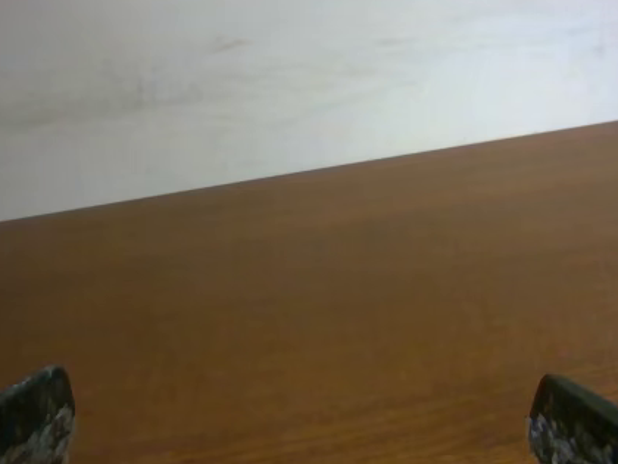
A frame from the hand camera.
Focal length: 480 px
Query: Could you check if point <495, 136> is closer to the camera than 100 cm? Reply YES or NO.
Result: YES
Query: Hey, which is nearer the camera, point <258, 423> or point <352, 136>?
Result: Point <258, 423> is closer.
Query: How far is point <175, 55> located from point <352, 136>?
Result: Just about 23.4 cm.
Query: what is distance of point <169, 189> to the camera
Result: I'd estimate 63.1 cm.
